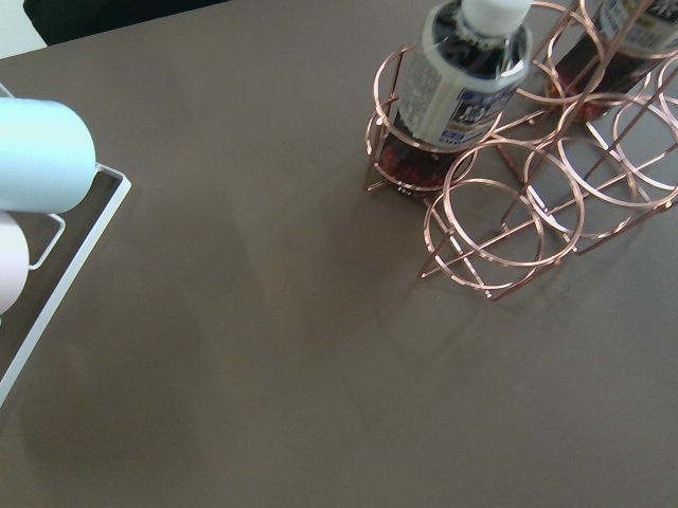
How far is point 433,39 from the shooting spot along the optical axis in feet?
0.97

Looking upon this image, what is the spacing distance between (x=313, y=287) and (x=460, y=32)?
0.726 feet

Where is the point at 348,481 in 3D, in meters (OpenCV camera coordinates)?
(0.006, 0.166, 0.365)

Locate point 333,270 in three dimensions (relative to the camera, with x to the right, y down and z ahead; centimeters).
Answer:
(-0.5, 1.2, 41.9)

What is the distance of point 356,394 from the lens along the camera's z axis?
387 millimetres

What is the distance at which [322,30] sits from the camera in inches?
19.84

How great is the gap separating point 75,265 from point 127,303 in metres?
0.05

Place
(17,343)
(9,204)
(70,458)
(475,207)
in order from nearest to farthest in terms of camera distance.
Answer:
(9,204) → (70,458) → (17,343) → (475,207)

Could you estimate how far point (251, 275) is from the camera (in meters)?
0.41

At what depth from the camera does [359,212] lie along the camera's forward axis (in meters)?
0.44

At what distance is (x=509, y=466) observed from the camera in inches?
14.87

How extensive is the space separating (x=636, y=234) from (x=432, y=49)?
11.42 inches

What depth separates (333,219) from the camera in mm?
435

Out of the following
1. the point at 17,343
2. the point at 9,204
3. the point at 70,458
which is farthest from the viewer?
the point at 17,343

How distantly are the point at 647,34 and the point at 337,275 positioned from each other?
11.36 inches

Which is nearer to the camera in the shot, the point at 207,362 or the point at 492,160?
the point at 207,362

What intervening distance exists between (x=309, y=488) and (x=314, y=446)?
29 millimetres

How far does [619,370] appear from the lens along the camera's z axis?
1.346ft

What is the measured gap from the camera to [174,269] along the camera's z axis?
408 mm

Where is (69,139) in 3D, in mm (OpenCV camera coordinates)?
(-153, -67, 279)

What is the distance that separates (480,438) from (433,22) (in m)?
0.30

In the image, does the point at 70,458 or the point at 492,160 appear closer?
the point at 70,458

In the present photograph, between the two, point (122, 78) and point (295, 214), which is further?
point (122, 78)
